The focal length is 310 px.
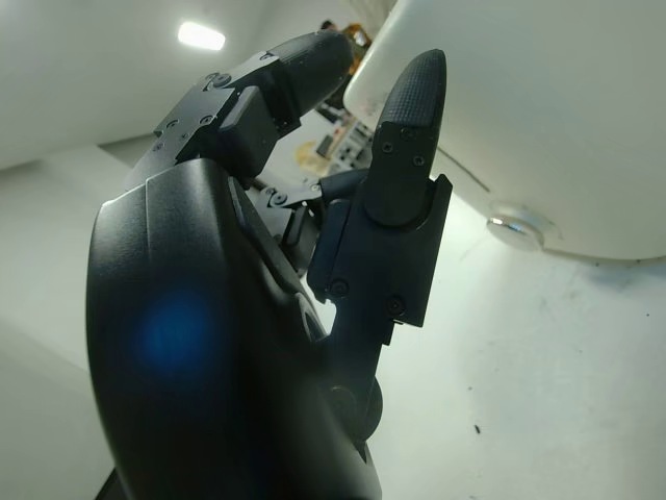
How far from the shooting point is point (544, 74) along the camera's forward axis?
3.88 inches

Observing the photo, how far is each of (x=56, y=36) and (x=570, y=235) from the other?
2622mm

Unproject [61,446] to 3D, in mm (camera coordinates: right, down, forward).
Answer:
(-1482, 1150, 1690)

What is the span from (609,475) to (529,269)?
0.120 meters

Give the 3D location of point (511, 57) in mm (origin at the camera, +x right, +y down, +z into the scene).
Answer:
(61, -60, 100)

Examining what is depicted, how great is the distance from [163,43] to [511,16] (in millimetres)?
2996

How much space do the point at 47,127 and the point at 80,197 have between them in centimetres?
52.1

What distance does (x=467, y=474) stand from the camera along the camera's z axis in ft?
0.541

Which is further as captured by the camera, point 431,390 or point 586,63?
point 431,390

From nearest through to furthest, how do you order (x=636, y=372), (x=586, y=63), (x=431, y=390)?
(x=586, y=63) < (x=636, y=372) < (x=431, y=390)

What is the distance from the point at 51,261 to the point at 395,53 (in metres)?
2.713

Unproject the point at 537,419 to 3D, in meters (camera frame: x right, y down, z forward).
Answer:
(0.105, 0.087, 0.151)

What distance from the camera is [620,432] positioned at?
4.70 inches

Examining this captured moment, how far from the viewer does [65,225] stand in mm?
2218

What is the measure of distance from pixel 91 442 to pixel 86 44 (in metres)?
2.437

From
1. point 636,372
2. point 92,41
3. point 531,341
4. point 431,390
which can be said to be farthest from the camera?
point 92,41

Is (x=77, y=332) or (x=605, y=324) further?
(x=77, y=332)

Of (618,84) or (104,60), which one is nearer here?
(618,84)

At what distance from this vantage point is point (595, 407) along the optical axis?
13.2 centimetres

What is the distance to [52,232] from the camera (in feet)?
7.049

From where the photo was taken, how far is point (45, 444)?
5.412 ft

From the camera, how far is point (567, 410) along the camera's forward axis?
14.1 cm

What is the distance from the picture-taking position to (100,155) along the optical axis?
2642 mm
